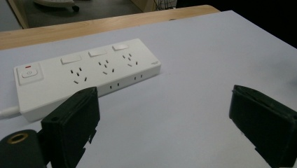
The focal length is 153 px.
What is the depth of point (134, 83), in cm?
26.8
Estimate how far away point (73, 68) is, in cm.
23.5
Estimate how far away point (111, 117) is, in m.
0.22
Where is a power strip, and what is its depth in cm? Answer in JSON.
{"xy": [87, 73], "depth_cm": 23.3}
